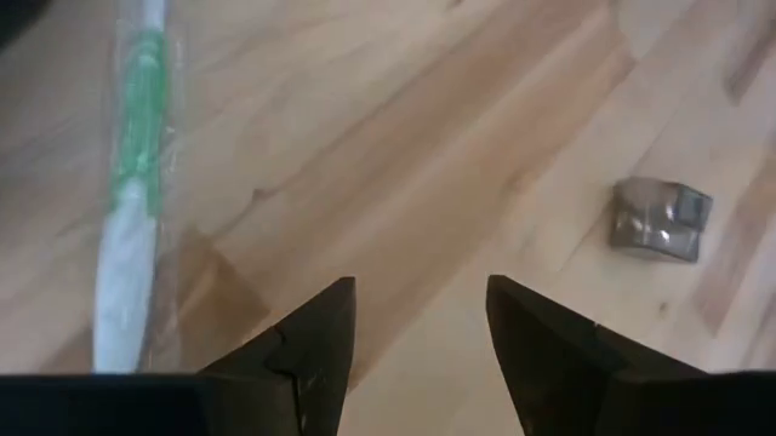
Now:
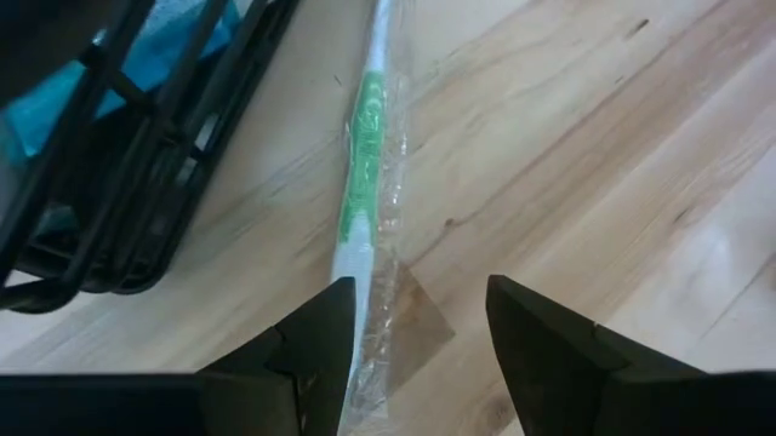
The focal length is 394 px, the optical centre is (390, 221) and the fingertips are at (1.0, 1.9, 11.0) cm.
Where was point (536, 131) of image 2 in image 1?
[354, 97]
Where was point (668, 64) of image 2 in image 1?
[491, 36]
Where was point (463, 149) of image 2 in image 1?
[270, 115]
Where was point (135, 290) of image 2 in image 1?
out of view
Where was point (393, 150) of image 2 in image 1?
[180, 115]
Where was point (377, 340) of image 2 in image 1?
[171, 322]
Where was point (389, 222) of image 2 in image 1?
[184, 193]
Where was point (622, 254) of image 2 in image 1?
[456, 219]
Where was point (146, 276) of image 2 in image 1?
out of view
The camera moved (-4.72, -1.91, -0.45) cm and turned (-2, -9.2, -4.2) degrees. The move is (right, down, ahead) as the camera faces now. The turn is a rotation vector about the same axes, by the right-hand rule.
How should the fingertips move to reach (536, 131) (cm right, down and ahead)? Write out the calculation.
In image 1: (354, 97)
Lens distortion: small
Without the rotation = (354, 97) rotated by (2, 9.2, 4.2) degrees = (427, 82)
Shift in x = 427 - 536 = -109 px
Pixels from centre = 427 - 390 = 37 px
Depth = (focal length * move right - pixels from centre * move ahead) / shift = (394 * (-4.72) - 37 * (-0.45)) / (-109) = (-1859.68 - (-16.65)) / (-109) = -1843.03 / (-109) = 16.9 cm
Right of the camera = (x - centre x) * depth / focal length = (536 - 390) * 16.9 / 394 = 6.3 cm
Down from the camera = (y - centre y) * depth / focal length = (131 - 221) * 16.9 / 394 = -3.9 cm
From the fingertips = (right, down, depth) - fingertips = (6.3, -3.9, 16.9) - (1.0, 1.9, 11.0) = (5.3, -5.8, 5.9) cm
If I closed now, would that point be between the fingertips? no
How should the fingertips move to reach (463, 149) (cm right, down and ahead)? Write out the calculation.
In image 1: (270, 115)
Lens distortion: small
Without the rotation = (270, 115) rotated by (2, 9.2, 4.2) degrees = (344, 98)
Shift in x = 344 - 463 = -119 px
Pixels from centre = 344 - 390 = -46 px
Depth = (focal length * move right - pixels from centre * move ahead) / shift = (394 * (-4.72) - (-46) * (-0.45)) / (-119) = (-1859.68 - 20.7) / (-119) = -1880.38 / (-119) = 15.8 cm
Right of the camera = (x - centre x) * depth / focal length = (463 - 390) * 15.8 / 394 = 2.9 cm
Down from the camera = (y - centre y) * depth / focal length = (149 - 221) * 15.8 / 394 = -2.9 cm
From the fingertips = (right, down, depth) - fingertips = (2.9, -2.9, 15.8) - (1.0, 1.9, 11.0) = (1.9, -4.8, 4.8) cm
If I closed now, would that point be between the fingertips? no
